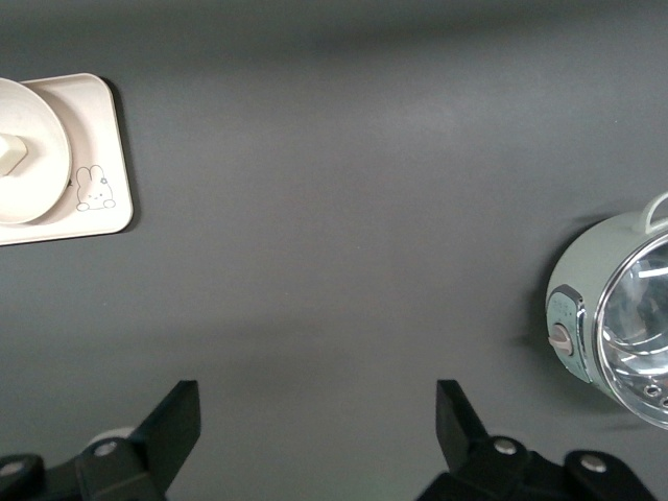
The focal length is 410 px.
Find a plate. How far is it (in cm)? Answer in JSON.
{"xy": [37, 187], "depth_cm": 59.3}
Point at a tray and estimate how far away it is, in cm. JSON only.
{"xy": [102, 145], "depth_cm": 57.7}
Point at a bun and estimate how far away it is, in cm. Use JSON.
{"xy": [10, 156], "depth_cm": 56.2}
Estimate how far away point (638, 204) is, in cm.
55.0
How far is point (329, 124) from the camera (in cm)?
55.9
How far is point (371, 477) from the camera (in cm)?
63.6
